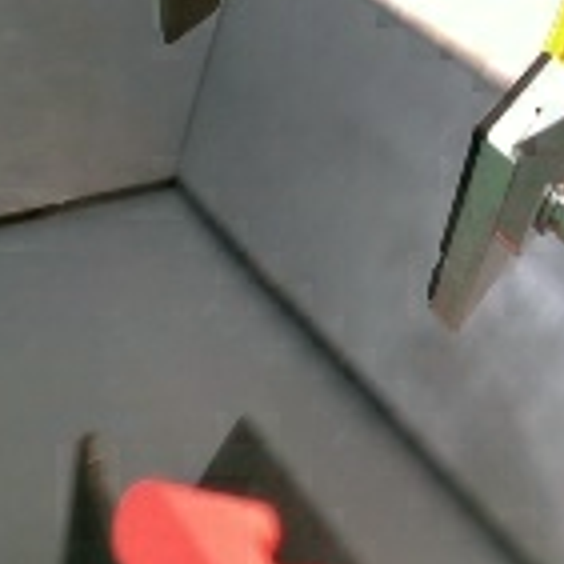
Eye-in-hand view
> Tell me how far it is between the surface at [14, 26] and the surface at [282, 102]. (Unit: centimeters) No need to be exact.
21
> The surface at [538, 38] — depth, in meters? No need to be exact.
0.52
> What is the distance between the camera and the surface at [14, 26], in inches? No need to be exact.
17
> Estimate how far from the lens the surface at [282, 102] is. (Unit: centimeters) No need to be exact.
52
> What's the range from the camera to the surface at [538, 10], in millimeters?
519
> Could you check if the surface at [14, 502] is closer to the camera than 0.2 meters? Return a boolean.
False
